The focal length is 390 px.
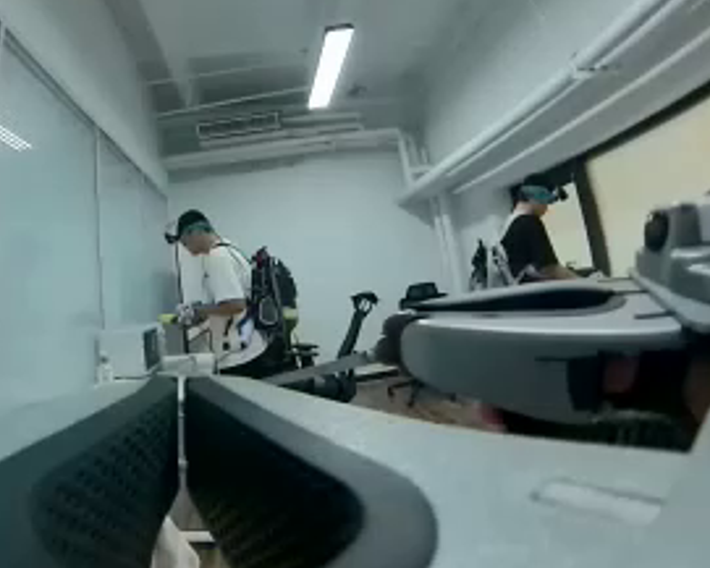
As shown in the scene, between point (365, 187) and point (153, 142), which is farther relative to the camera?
point (365, 187)

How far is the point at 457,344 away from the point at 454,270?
15.190ft

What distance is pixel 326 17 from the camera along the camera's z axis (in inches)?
114.31

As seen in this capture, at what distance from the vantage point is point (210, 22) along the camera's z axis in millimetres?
2544

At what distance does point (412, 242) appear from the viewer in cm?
485.2

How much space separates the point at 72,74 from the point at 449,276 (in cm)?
420.4

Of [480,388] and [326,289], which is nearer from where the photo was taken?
[480,388]

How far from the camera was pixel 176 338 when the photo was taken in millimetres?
3124

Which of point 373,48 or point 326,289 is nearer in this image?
point 373,48

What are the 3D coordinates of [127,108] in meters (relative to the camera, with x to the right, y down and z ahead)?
(-1.708, -1.362, 2.515)

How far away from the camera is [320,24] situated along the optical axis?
301.8 centimetres

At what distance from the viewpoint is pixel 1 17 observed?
2.749 feet

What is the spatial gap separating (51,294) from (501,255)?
2.574 metres

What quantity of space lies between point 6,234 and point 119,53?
7.207ft

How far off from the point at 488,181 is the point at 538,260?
1.745 metres

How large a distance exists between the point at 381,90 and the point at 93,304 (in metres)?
3.857

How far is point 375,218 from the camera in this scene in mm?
4740

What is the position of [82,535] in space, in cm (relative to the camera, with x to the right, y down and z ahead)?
(-4.9, 5.6, 6.5)

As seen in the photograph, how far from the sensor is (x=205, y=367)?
2.207m

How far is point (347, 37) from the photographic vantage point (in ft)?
8.069

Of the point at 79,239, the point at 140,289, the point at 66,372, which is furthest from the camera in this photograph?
the point at 140,289

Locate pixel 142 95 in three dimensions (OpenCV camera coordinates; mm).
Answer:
(-1881, -1753, 3023)

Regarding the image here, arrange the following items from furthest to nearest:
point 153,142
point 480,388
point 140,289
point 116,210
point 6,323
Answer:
point 153,142, point 140,289, point 116,210, point 6,323, point 480,388
